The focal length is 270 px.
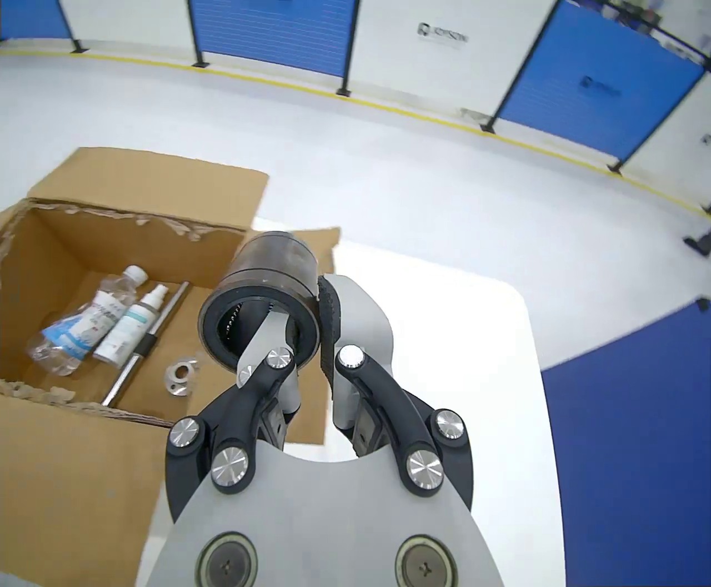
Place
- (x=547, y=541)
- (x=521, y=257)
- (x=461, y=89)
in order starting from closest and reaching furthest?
(x=547, y=541) < (x=521, y=257) < (x=461, y=89)

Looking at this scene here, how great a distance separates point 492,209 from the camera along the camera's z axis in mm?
1772

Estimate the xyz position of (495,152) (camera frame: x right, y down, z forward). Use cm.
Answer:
(141.0, -119.0, 219.4)

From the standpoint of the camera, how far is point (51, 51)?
95.99 inches

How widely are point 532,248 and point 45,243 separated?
2118 millimetres

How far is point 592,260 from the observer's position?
1.647 m

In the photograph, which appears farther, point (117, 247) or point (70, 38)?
point (70, 38)

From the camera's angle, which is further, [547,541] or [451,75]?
[451,75]

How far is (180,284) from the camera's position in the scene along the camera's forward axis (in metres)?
0.470

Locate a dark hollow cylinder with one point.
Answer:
(261, 303)

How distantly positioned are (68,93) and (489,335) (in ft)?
11.023

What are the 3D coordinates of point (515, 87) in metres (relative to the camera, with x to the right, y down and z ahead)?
(1.560, -1.725, 2.078)

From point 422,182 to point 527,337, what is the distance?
156.8cm

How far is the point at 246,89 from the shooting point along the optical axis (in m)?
2.254

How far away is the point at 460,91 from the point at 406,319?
104.70 inches

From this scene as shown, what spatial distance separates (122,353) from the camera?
1.271 feet

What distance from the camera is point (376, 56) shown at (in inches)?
84.21

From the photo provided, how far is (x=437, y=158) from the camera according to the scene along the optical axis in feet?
6.624
